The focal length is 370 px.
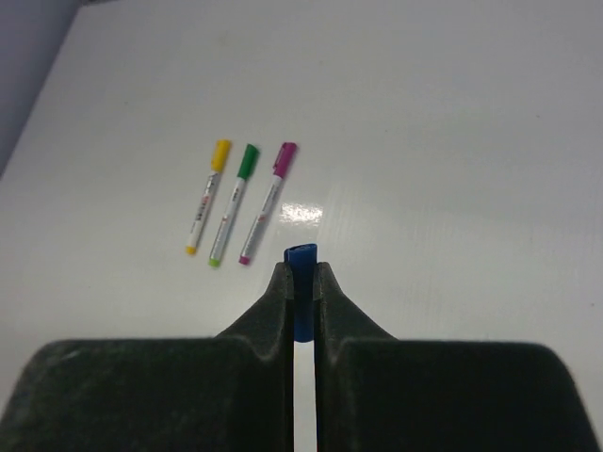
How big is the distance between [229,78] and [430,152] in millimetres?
285

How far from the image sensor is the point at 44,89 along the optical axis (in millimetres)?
653

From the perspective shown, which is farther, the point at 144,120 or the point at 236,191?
the point at 144,120

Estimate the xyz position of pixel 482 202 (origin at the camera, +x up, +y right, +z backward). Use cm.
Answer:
(2.4, 15.0, -31.6)

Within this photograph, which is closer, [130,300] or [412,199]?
[412,199]

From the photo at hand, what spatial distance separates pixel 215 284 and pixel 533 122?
340mm

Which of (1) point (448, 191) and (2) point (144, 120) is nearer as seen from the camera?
(1) point (448, 191)

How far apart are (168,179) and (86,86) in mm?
294

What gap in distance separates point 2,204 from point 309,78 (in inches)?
21.23

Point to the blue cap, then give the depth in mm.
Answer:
(302,257), 138 mm

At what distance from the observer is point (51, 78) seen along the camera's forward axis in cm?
65.6

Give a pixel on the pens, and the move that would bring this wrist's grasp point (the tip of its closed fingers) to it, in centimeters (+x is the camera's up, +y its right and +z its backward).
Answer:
(226,212), offset (3.6, -8.8, -25.7)

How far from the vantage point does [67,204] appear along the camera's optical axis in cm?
52.8

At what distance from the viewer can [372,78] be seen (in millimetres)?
399

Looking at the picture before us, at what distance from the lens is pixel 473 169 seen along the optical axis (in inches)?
12.91

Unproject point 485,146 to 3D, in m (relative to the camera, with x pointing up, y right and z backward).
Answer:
(0.076, 0.160, -0.330)

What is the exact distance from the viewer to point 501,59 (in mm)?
350

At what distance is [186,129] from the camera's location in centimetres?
48.2

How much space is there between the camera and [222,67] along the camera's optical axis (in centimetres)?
49.4
